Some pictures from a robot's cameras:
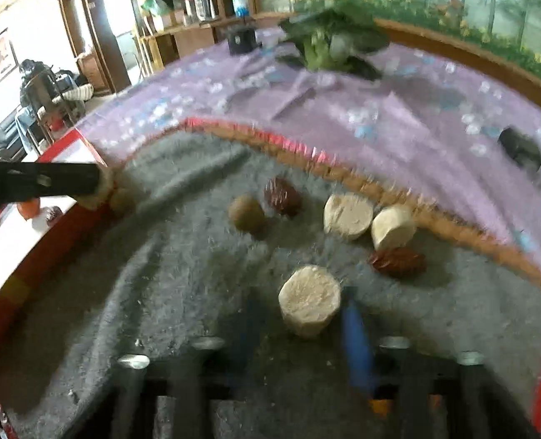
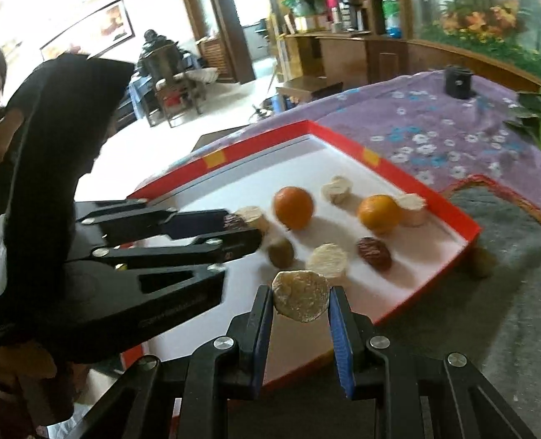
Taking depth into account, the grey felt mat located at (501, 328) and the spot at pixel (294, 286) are 15.6 cm apart.
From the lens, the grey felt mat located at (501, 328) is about 11.2 cm away.
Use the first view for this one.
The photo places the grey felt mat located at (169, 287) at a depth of 14.3 cm.
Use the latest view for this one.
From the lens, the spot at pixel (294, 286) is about 11.8 cm away.
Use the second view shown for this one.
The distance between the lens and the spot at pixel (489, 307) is 12.5 cm.
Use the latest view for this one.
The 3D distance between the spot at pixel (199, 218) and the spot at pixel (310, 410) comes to 14.5 cm.
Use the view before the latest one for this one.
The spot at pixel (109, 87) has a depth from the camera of 283.9 cm.
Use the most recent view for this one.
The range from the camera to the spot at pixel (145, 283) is 9.1 cm.
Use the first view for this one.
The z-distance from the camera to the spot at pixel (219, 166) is 19.5 cm.
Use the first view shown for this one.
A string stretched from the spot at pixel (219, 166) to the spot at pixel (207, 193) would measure 2.5 cm.
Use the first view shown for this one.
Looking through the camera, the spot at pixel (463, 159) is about 18.4 cm away.
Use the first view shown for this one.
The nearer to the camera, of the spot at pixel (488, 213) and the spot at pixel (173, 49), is the spot at pixel (488, 213).
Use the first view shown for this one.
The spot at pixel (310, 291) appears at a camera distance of 10.5 cm.
